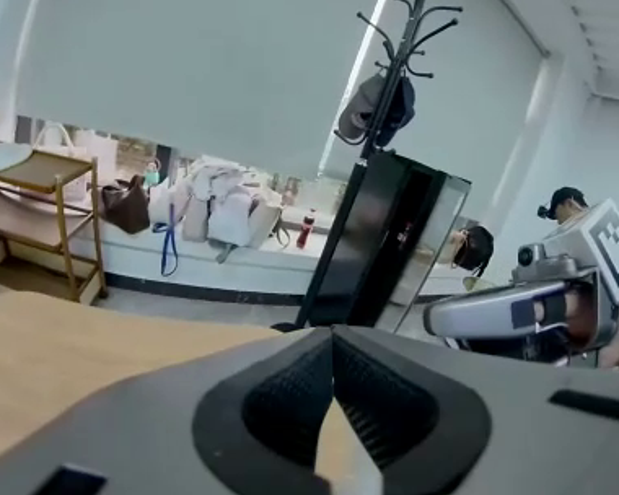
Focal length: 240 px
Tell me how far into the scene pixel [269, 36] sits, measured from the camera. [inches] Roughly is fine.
35in

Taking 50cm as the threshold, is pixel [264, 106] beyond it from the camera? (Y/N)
Y

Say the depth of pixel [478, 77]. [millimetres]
1199mm

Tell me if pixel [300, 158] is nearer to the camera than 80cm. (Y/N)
N

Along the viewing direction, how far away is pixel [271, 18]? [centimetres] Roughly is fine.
84cm

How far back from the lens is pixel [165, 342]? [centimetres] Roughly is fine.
58cm

